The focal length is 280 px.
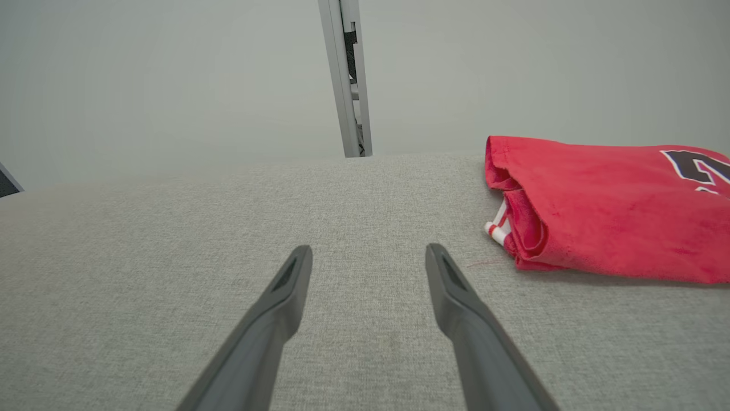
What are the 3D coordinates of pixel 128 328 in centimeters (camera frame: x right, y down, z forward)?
(-14.2, 6.1, 16.6)

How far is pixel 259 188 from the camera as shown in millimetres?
304

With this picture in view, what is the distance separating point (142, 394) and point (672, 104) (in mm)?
889

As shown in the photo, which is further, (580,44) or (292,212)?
(580,44)

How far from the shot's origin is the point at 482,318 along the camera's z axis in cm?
7.3

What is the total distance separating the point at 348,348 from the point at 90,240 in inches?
10.65

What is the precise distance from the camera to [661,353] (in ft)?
0.424

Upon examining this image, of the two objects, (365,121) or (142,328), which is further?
(365,121)

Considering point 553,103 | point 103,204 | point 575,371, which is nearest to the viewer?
point 575,371

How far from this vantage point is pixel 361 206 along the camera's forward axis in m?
0.250

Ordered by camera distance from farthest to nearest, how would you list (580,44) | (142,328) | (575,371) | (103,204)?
(580,44)
(103,204)
(142,328)
(575,371)

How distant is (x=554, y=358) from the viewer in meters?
0.133

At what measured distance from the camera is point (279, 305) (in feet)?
0.257

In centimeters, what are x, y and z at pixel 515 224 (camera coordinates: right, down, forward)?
(9.8, -0.3, 18.2)

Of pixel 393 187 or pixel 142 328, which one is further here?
pixel 393 187

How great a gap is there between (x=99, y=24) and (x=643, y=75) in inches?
41.63

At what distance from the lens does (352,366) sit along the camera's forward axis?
13.7 centimetres

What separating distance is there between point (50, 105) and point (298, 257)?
935 mm

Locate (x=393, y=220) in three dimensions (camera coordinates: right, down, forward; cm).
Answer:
(2.3, -0.6, 22.8)

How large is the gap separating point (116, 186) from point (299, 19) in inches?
16.30

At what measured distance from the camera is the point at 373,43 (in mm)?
527

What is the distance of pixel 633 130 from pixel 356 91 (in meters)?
0.591

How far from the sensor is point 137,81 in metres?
0.585
